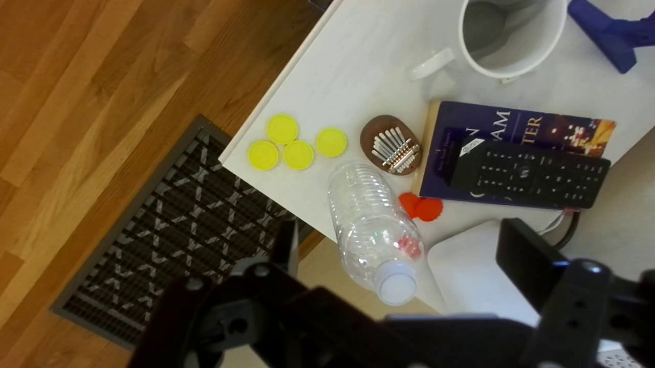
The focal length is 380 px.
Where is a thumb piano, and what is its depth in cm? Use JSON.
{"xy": [391, 145], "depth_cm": 38.3}
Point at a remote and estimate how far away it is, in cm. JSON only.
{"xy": [532, 171], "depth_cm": 37.3}
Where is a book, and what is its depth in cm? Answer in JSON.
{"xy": [444, 122], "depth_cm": 37.3}
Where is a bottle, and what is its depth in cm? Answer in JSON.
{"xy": [366, 220], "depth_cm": 27.1}
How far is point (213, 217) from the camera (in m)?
1.16
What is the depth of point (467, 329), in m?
0.09
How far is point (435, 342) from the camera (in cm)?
8.6
